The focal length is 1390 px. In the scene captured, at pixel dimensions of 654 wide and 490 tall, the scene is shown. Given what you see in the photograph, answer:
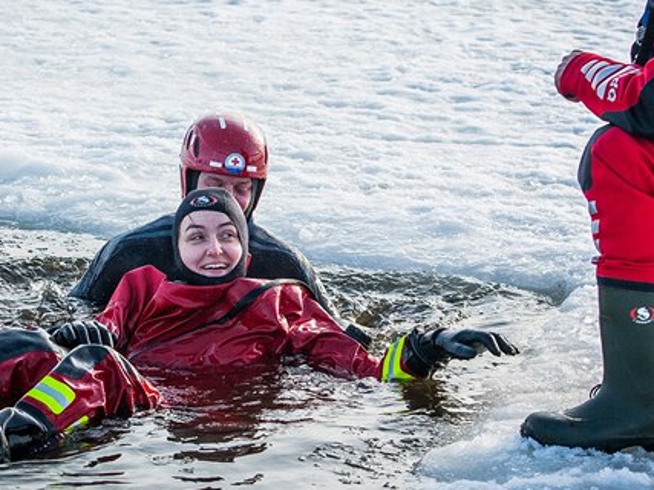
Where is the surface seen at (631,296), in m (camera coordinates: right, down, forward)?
(0.94, 0.16, 4.30)

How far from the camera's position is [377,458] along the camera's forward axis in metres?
4.51

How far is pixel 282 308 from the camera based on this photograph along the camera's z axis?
20.5ft

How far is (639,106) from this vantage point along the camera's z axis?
4.25 metres

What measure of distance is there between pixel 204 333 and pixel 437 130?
576 cm

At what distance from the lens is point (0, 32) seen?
15001 millimetres

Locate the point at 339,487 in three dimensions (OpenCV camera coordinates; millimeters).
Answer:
(37, 732, 4188)

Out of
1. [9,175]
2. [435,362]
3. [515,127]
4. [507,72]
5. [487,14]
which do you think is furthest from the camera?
[487,14]

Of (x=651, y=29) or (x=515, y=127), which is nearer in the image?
(x=651, y=29)

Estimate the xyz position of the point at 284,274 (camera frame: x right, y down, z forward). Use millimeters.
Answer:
(-207, 144, 6704)

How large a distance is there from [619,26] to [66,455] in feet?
37.9

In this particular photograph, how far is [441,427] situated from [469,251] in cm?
306

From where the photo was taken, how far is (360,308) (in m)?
7.14

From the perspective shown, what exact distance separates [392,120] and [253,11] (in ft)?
17.5

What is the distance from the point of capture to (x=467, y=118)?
38.7 feet

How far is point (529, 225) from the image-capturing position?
8379 mm

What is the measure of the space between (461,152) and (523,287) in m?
3.31

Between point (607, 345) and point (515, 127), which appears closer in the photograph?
point (607, 345)

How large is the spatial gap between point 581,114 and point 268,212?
4.28m

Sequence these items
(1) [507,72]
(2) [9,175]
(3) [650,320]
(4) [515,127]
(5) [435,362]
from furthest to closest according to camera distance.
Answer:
(1) [507,72] > (4) [515,127] > (2) [9,175] > (5) [435,362] > (3) [650,320]

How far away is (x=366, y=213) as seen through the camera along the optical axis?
28.6ft

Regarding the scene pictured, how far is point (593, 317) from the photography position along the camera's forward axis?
20.5 feet

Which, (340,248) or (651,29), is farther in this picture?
(340,248)
